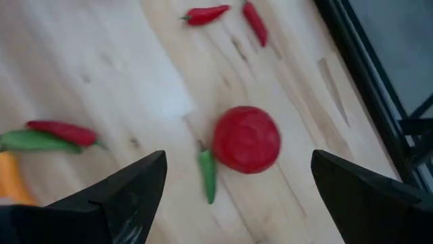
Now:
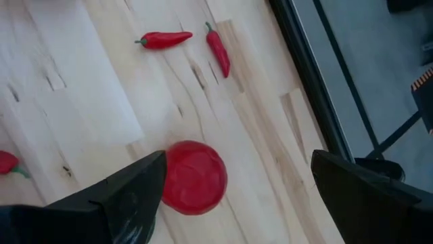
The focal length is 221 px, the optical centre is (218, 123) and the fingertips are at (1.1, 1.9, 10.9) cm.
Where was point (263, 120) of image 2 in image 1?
[303, 86]
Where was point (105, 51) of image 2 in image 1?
[154, 30]
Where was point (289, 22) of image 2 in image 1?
out of view
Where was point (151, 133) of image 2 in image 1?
[203, 104]
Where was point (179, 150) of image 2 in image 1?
[234, 114]
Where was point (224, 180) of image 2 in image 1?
[280, 140]
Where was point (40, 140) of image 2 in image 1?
[111, 116]
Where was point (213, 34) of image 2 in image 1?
[248, 6]
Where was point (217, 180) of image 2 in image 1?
[273, 140]
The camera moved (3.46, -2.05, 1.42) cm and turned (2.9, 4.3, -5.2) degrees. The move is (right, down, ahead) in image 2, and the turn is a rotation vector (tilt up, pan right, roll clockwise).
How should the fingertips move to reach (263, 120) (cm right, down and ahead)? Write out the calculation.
Same point in image 1: (303, 86)
Lens distortion: small
Corrected for the turn = (303, 86) rotated by (-2.9, -4.3, 5.2) degrees = (286, 105)
Shift in x = 286 - 263 = 23 px
Pixels from centre = 286 - 218 = 68 px
Depth = (focal length * move right - pixels from centre * move ahead) / shift = (221 * 3.46 - 68 * 1.42) / 23 = (764.66 - 96.56) / 23 = 668.1 / 23 = 29.0 cm
Right of the camera = (x - centre x) * depth / focal length = (263 - 218) * 29.0 / 221 = 5.9 cm
Down from the camera = (y - centre y) * depth / focal length = (120 - 123) * 29.0 / 221 = -0.4 cm
Offset = (right, down, depth) - fingertips = (5.9, -0.4, 29.0) - (1.1, 1.9, 10.9) = (4.8, -2.3, 18.1) cm
Would the fingertips close on that exact spot? no
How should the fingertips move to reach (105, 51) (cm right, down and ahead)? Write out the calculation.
Same point in image 1: (154, 30)
Lens distortion: small
Corrected for the turn = (154, 30) rotated by (-2.9, -4.3, 5.2) degrees = (145, 35)
Shift in x = 145 - 105 = 40 px
Pixels from centre = 145 - 218 = -73 px
Depth = (focal length * move right - pixels from centre * move ahead) / shift = (221 * 3.46 - (-73) * 1.42) / 40 = (764.66 - (-103.66)) / 40 = 868.32 / 40 = 21.7 cm
Right of the camera = (x - centre x) * depth / focal length = (105 - 218) * 21.7 / 221 = -11.1 cm
Down from the camera = (y - centre y) * depth / focal length = (51 - 123) * 21.7 / 221 = -7.1 cm
Offset = (right, down, depth) - fingertips = (-11.1, -7.1, 21.7) - (1.1, 1.9, 10.9) = (-12.2, -9.0, 10.8) cm
Would the fingertips close on that exact spot? no
